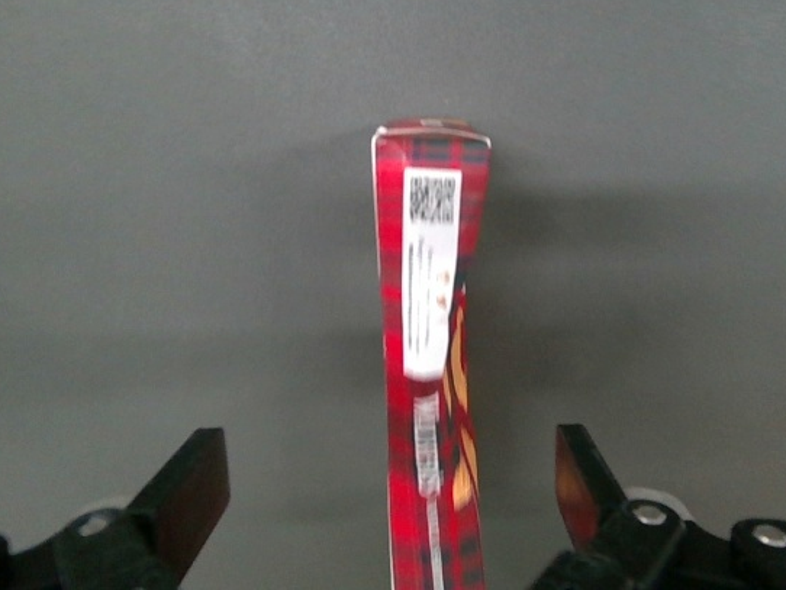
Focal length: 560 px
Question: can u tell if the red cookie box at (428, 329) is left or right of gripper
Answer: For the red cookie box at (428, 329), it's right.

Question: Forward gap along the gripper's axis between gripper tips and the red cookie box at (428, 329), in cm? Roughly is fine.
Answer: 4 cm.

